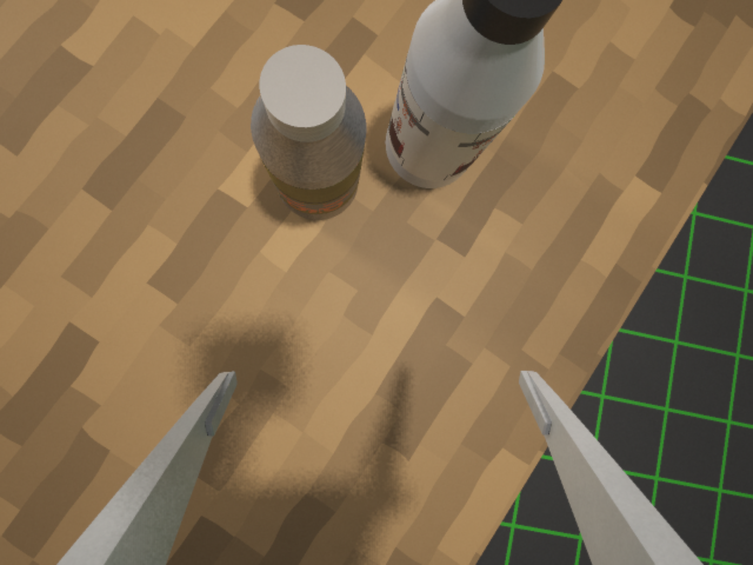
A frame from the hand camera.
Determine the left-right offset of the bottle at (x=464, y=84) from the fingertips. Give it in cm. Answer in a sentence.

The arm's lateral step to align the jaws with the bottle at (x=464, y=84) is 3.2 centimeters to the right.

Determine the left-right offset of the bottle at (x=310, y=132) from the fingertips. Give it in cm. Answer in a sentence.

The arm's lateral step to align the jaws with the bottle at (x=310, y=132) is 2.4 centimeters to the left.

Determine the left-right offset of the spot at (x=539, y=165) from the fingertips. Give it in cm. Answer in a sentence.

The arm's lateral step to align the jaws with the spot at (x=539, y=165) is 10.1 centimeters to the right.

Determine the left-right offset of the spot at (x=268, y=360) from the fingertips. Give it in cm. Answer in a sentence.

The arm's lateral step to align the jaws with the spot at (x=268, y=360) is 6.2 centimeters to the left.

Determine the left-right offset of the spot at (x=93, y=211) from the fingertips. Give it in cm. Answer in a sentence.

The arm's lateral step to align the jaws with the spot at (x=93, y=211) is 16.0 centimeters to the left.

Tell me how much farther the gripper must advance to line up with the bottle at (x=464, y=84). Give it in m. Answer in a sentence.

The forward distance from the fingertips along the gripper's pointing direction to the bottle at (x=464, y=84) is 0.071 meters.

